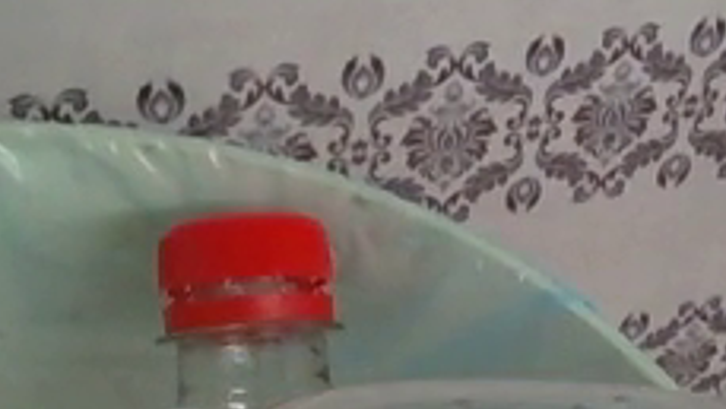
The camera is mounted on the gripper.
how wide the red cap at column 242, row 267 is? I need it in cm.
1.9 centimeters
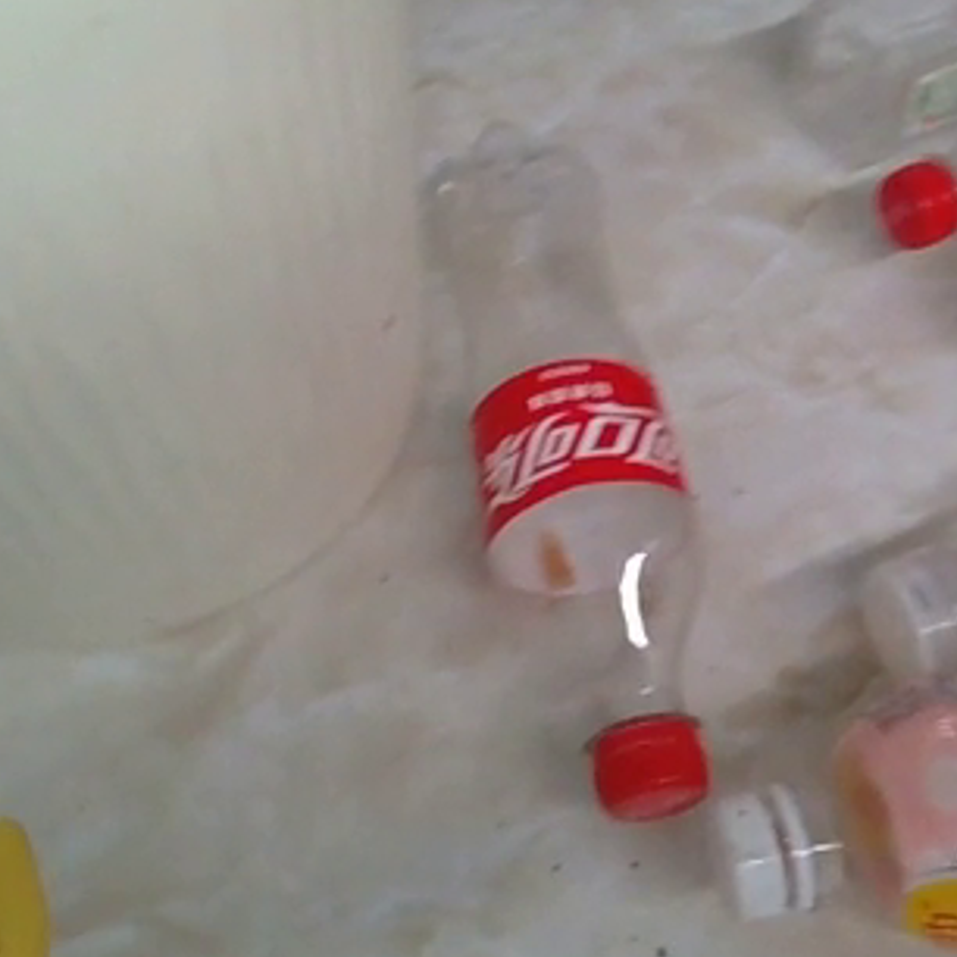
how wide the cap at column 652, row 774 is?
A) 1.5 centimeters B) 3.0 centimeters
B
